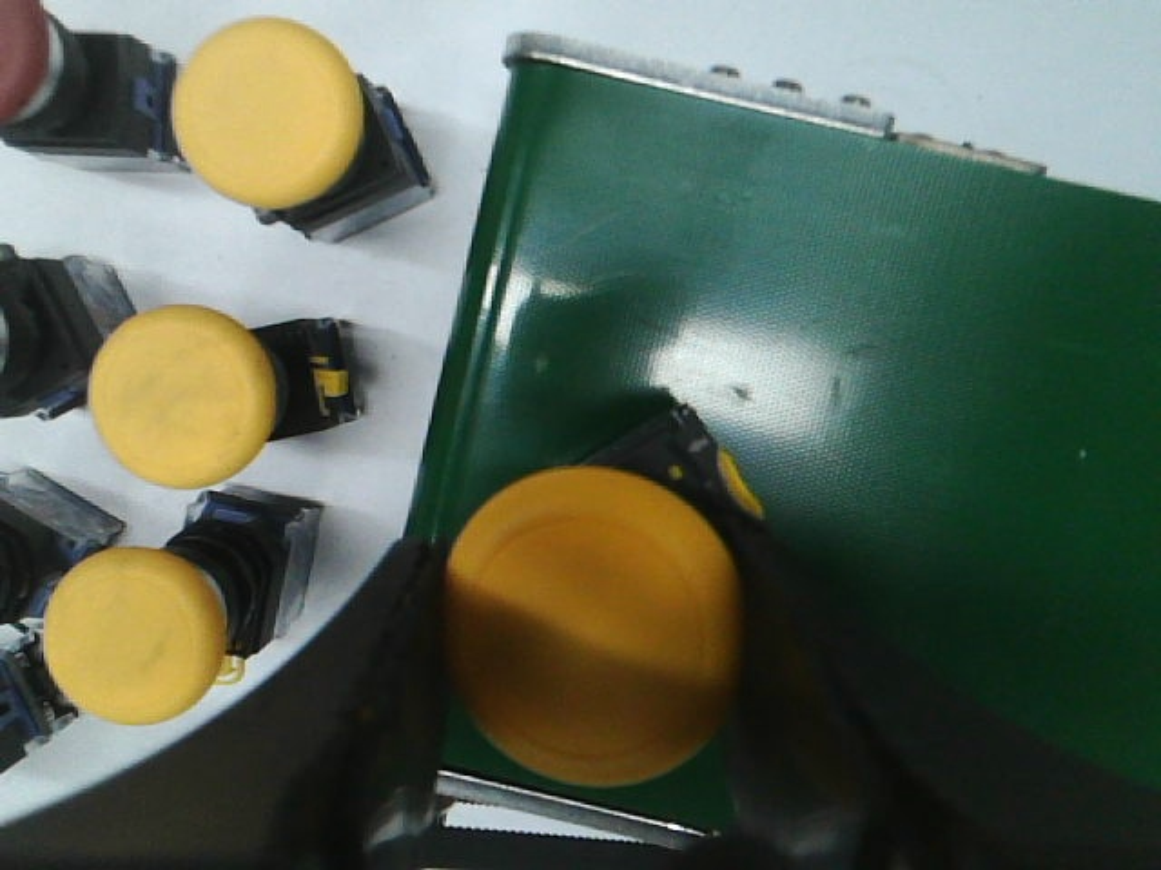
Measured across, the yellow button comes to 0.036m.
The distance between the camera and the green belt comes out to 0.179m.
